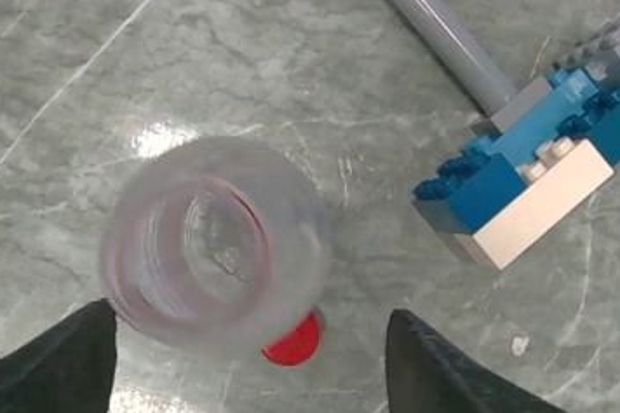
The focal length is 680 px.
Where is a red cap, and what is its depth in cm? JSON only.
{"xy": [300, 345], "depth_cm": 34.0}
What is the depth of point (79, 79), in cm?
34.2
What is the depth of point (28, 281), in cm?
34.7
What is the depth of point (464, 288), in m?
0.351
